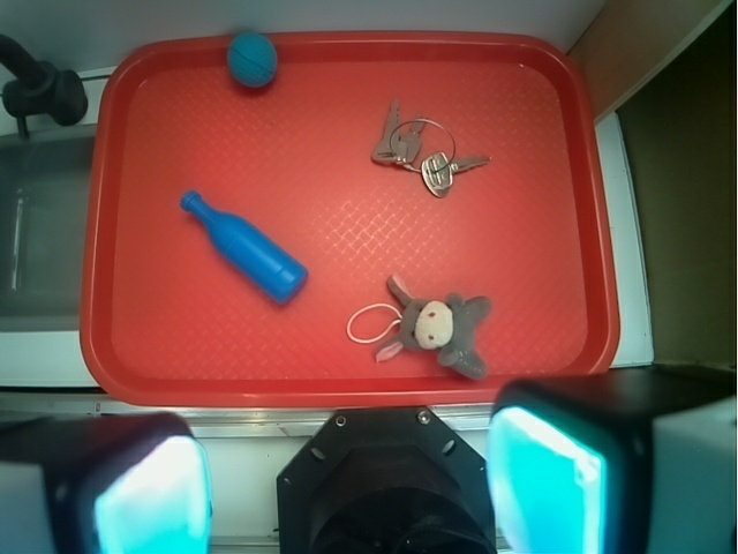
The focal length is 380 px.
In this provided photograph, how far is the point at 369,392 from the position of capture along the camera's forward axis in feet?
0.856

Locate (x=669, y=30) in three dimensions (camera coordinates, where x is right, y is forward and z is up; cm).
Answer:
(19.5, 20.2, 15.4)

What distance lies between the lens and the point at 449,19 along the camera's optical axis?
0.280 metres

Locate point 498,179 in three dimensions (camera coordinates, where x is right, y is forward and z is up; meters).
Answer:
(0.115, 0.292, 0.080)

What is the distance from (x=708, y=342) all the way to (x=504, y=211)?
0.169 m

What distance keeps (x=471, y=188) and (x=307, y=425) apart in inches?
8.49

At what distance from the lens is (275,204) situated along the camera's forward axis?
0.288m

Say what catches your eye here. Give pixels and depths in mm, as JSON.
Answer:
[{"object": "blue bottle", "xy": [245, 249], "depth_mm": 264}]

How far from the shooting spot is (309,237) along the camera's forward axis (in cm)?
28.6

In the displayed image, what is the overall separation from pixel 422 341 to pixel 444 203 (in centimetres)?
11.0

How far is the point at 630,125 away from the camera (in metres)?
0.293

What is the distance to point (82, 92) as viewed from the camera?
299 mm

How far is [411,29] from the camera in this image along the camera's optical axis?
289 mm

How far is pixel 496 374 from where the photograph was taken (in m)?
0.276

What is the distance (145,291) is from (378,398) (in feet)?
0.624
